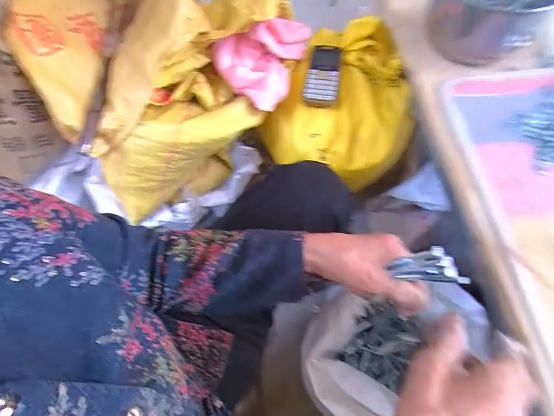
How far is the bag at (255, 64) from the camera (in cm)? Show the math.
Edge pixels: (293, 20), (256, 109)
Actual span ≈ 16.0 cm
Span in pixels = √((293 - 256)² + (109 - 20)²) = 96 px
Focal length ≈ 290 px
Depth = focal length · actual span / span in pixels = 290 · 16.0 / 96 = 48.3 cm
